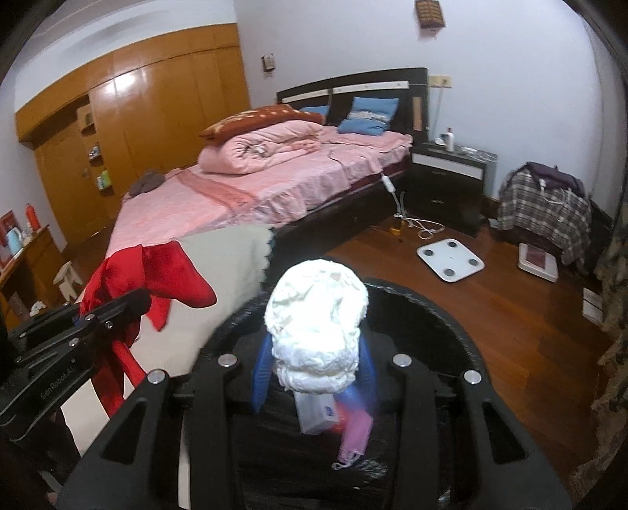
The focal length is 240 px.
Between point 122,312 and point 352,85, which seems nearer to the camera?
point 122,312

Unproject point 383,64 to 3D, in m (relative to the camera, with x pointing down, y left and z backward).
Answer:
(-1.499, -0.535, -1.366)

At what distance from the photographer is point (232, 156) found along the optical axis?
1130 mm

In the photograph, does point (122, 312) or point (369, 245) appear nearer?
point (122, 312)

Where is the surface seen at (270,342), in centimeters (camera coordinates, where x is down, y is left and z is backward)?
(3.5, 1.8, -9.3)

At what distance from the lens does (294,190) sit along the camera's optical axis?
3.454ft

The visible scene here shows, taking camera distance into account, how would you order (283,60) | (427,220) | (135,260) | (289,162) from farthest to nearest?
1. (283,60)
2. (427,220)
3. (289,162)
4. (135,260)

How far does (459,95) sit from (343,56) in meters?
1.099

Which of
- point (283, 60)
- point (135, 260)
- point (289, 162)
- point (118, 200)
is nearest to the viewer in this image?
point (135, 260)

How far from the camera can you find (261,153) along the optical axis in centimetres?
122.3

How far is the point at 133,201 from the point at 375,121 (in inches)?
75.19

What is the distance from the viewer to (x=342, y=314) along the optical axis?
9.7 centimetres

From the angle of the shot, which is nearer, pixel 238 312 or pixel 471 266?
pixel 238 312

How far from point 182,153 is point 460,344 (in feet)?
11.669

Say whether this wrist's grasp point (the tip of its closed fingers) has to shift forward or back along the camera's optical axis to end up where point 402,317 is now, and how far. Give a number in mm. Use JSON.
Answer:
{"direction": "forward", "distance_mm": 177}

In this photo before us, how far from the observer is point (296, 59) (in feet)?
6.379

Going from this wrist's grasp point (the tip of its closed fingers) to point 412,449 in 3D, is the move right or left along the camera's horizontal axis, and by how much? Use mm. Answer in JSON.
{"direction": "right", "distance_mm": 22}

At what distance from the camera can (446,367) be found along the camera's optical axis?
244 mm

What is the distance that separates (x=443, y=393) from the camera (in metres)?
0.061

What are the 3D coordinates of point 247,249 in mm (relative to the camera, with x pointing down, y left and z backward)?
(-17, 146, -507)

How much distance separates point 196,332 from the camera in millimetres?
326

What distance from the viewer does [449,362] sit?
9.48 inches

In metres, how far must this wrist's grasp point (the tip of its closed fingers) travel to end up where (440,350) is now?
0.219

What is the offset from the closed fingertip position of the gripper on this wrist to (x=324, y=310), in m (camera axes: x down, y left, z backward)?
(-0.015, -0.003, 0.035)

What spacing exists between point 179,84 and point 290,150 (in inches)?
100.97

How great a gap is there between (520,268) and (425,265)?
56.8cm

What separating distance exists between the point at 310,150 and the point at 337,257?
69.1 centimetres
